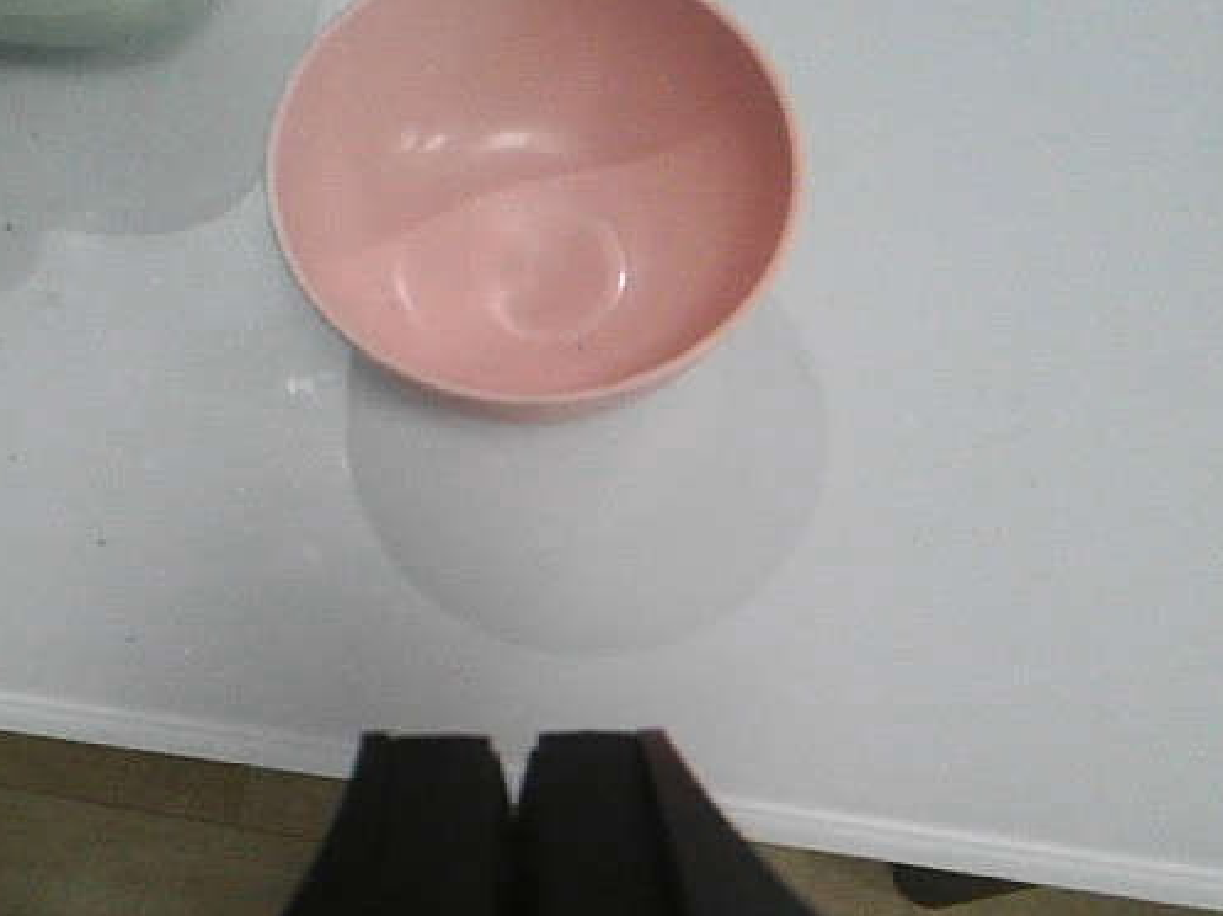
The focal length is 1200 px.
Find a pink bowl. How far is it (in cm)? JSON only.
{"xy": [535, 146], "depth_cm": 36.2}
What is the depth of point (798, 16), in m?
0.39
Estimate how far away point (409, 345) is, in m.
0.35
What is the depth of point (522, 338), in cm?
34.9
